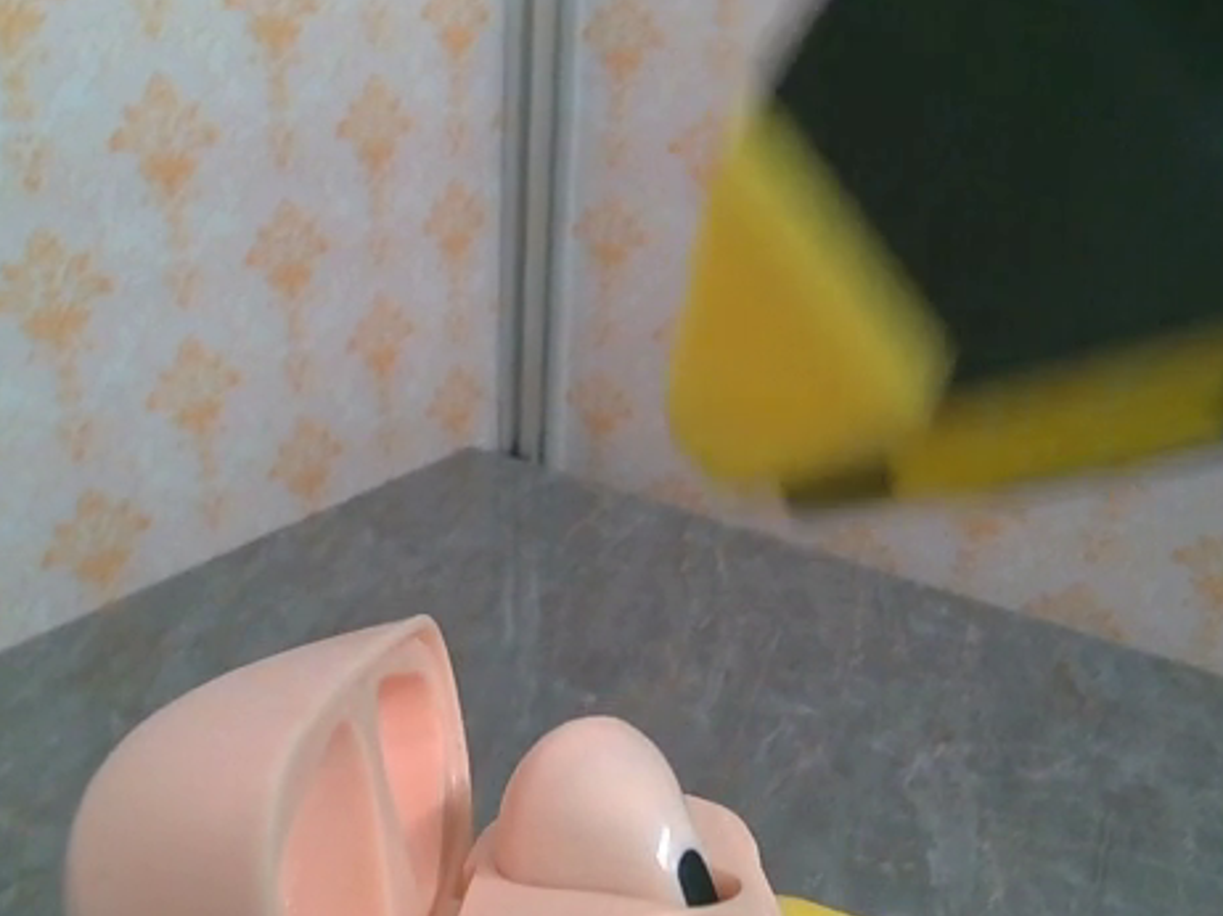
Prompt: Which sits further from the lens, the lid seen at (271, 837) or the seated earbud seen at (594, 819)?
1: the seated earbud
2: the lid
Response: 1

